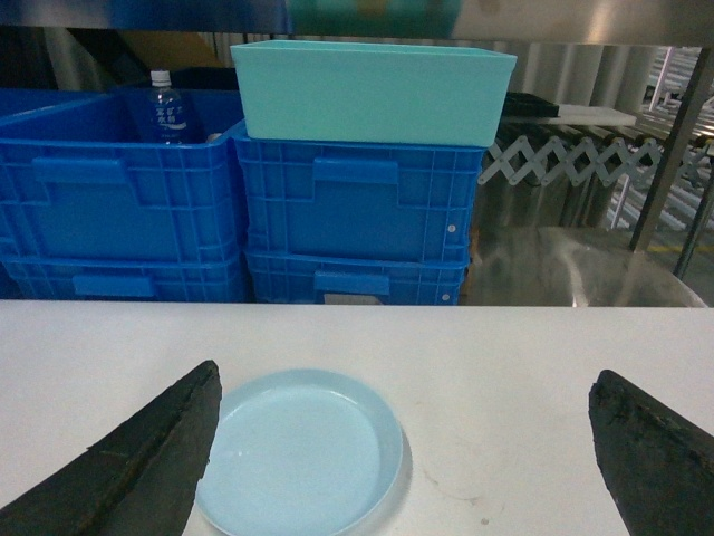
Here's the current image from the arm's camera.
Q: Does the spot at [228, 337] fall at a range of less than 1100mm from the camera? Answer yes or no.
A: yes
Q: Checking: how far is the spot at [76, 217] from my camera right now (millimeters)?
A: 552mm
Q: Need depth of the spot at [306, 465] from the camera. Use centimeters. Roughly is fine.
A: 38cm
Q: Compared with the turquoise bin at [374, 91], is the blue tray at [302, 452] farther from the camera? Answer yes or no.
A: no
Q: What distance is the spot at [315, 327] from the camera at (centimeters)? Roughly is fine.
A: 55cm
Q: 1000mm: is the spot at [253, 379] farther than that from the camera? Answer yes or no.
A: no
